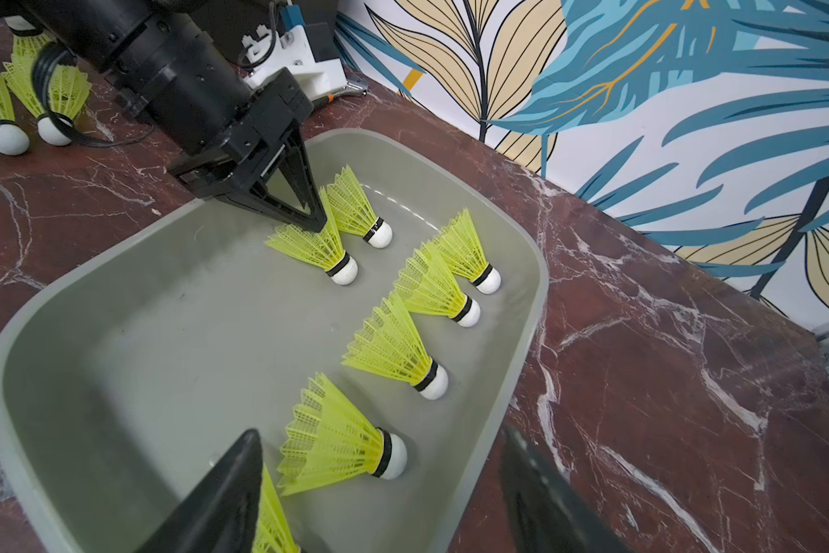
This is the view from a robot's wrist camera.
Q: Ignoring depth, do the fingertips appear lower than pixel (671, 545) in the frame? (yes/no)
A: no
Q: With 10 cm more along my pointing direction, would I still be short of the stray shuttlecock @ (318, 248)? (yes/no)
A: yes
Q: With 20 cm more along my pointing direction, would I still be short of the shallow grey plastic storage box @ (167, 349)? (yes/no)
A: no
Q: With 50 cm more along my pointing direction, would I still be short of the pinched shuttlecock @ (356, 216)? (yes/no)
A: no
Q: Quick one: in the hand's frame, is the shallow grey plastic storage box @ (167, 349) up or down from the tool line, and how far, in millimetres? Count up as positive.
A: -87
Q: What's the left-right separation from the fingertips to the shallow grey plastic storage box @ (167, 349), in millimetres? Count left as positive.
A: 157
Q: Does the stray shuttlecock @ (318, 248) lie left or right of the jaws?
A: left
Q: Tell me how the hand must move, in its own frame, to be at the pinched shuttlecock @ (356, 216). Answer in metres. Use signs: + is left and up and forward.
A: (0.026, -0.036, 0.248)
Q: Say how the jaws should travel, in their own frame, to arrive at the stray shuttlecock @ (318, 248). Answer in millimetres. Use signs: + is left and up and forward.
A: (56, -47, 207)
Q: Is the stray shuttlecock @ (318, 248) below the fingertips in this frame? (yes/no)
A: no
